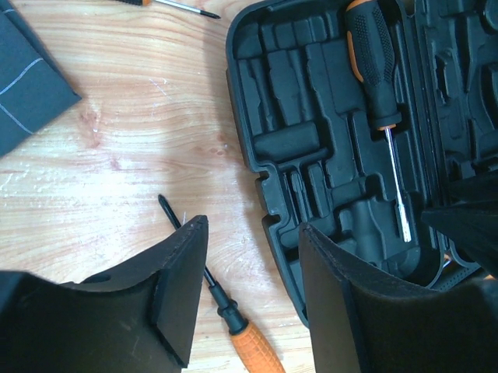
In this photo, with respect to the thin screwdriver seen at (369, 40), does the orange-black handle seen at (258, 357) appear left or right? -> left
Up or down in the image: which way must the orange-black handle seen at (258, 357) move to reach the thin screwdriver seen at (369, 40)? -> up
